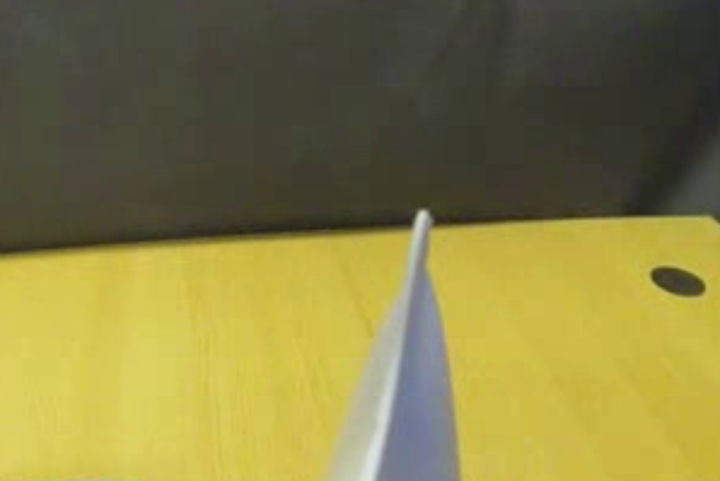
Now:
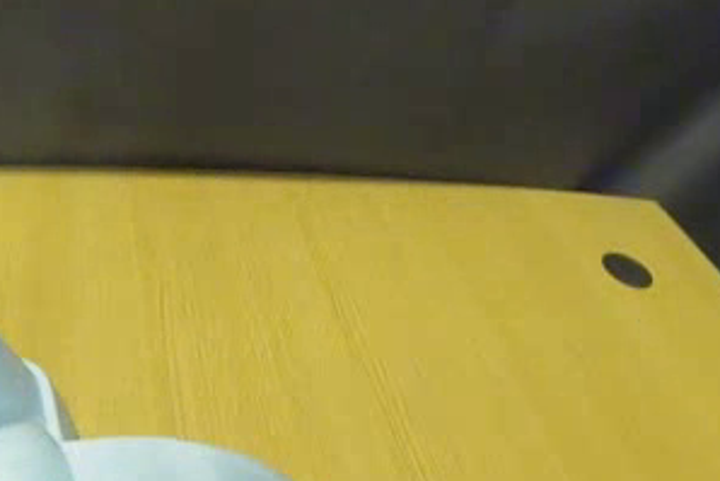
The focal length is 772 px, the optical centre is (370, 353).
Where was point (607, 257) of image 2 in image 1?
[657, 272]
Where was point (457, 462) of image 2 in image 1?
[500, 471]
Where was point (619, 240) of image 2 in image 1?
[670, 255]
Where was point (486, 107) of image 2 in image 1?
[516, 142]
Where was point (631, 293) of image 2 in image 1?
[683, 303]
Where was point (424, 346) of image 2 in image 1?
[468, 369]
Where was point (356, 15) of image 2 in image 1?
[365, 69]
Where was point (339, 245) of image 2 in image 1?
[386, 286]
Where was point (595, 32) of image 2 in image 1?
[605, 52]
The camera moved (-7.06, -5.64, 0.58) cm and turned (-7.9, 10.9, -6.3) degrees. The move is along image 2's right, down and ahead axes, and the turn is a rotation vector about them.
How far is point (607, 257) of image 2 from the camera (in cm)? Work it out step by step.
Match in image 1: (657, 272)
Lens distortion: too large to triangulate
Depth ≈ 70.8 cm
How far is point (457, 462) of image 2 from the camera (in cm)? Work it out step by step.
Match in image 1: (500, 471)
Lens distortion: too large to triangulate
Depth ≈ 47.5 cm
